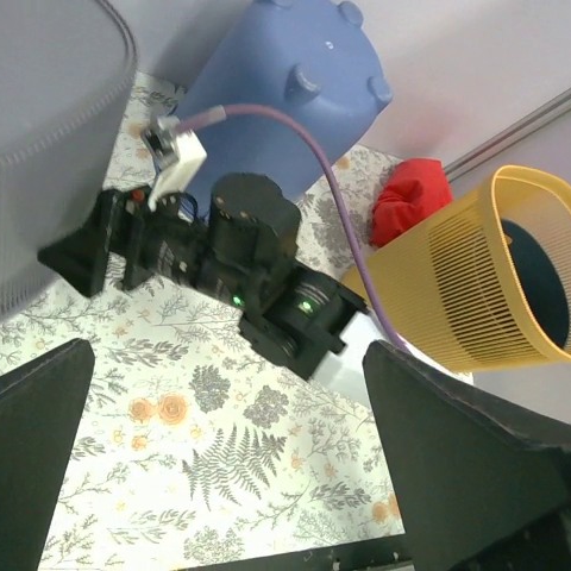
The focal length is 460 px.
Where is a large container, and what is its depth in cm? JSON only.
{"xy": [501, 282], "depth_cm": 50.7}
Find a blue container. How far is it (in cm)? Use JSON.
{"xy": [300, 58], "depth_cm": 48.6}
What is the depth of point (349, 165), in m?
0.900
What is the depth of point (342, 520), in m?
0.647
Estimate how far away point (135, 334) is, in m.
0.592
